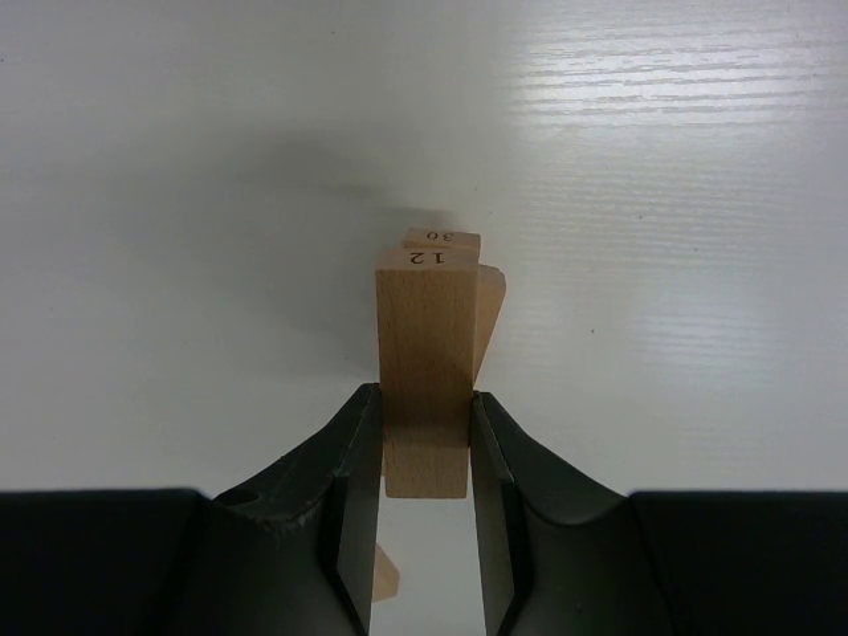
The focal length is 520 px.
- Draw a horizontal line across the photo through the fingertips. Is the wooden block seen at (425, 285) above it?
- yes
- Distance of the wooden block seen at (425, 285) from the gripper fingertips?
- 0.039 m
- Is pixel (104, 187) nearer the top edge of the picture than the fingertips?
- yes
